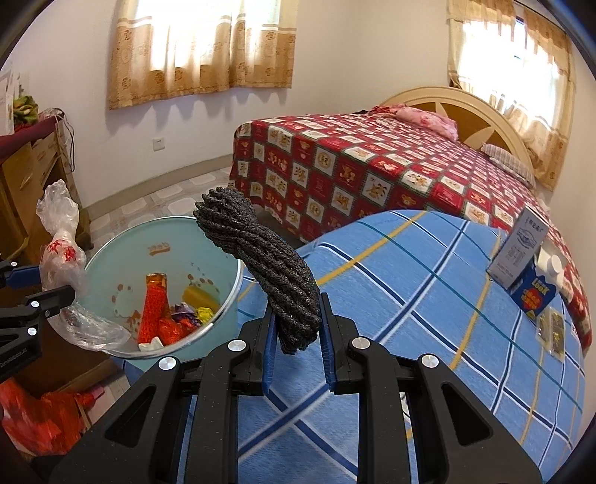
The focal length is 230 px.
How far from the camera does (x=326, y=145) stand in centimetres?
68.6

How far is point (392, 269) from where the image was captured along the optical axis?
25.0 cm

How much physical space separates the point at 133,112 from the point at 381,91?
8.046ft

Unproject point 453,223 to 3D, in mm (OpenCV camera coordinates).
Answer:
(289, -37, 346)

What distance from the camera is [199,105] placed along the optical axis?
1379 mm

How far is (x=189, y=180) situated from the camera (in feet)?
5.419

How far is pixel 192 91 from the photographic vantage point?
120.0 centimetres

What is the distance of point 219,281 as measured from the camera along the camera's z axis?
352mm

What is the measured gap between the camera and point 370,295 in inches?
8.58

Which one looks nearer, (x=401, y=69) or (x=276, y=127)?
(x=276, y=127)

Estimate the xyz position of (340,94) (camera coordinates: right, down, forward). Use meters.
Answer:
(0.561, -1.839, 2.361)

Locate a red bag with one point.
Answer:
(40, 413)

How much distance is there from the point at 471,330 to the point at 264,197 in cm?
98.1

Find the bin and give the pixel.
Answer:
[209,242]

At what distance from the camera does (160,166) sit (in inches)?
56.76

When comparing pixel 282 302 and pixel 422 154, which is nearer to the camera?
pixel 282 302

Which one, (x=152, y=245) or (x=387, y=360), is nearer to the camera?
(x=387, y=360)

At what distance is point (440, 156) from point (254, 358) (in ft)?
3.769

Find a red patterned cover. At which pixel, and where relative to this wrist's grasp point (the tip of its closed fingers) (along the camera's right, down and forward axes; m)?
(372, 167), offset (0.221, -0.254, 0.475)

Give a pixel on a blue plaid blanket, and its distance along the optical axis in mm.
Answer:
(428,298), 225 mm

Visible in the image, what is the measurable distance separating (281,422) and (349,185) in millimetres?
671
